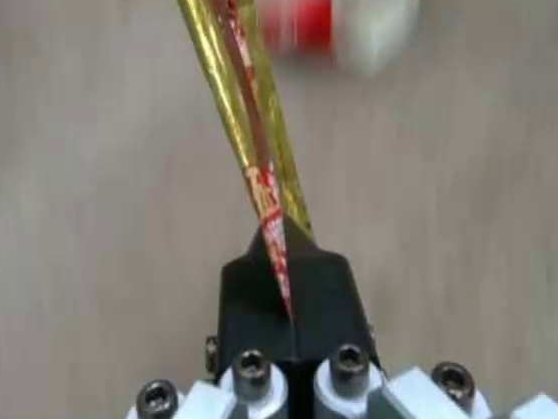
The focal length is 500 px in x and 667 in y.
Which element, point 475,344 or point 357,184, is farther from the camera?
point 357,184

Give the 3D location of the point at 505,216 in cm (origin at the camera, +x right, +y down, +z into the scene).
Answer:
(14.0, 0.3, 31.9)

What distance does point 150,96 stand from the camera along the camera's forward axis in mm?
363

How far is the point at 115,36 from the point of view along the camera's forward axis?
1.316 feet

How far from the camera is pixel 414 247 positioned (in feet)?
0.995

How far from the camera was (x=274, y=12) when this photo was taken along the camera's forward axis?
403 mm

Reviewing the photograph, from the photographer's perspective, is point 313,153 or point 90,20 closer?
point 313,153

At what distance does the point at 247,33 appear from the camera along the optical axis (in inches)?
4.66

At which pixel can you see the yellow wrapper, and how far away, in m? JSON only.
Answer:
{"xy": [216, 3], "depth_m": 0.113}

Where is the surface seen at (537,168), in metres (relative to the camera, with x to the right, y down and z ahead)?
(0.171, -0.021, 0.341)

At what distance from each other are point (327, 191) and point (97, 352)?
0.515 ft

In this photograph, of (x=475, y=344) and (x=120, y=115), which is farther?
(x=120, y=115)

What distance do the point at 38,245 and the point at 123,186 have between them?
5.9 cm

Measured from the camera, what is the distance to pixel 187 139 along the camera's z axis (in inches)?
13.48

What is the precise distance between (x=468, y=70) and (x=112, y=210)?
0.912 ft

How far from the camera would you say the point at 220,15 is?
4.46 inches

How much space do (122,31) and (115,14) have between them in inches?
0.84

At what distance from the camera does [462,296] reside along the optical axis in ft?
0.944
